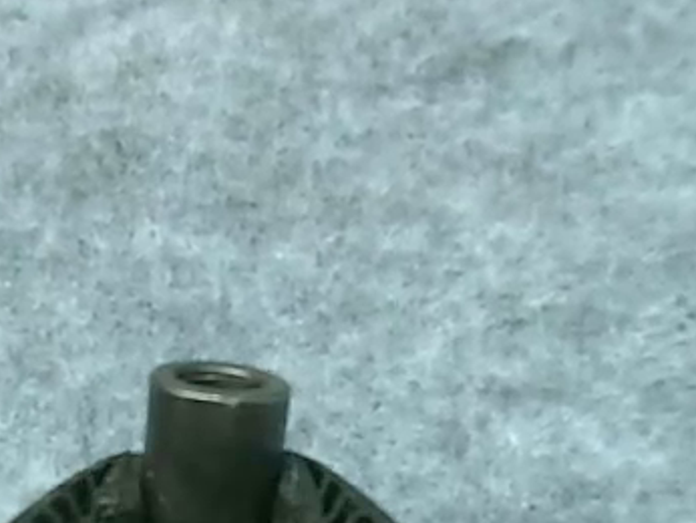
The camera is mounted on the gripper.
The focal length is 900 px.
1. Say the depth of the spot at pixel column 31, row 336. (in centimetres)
14.9 cm
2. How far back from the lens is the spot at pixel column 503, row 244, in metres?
0.141 m
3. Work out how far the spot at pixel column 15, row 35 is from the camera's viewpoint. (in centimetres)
15.3 cm
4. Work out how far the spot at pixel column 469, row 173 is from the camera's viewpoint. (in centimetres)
14.3 cm
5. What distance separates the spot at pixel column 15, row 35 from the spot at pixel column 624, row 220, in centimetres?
10.4 cm
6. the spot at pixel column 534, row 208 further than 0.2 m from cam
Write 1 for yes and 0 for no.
0
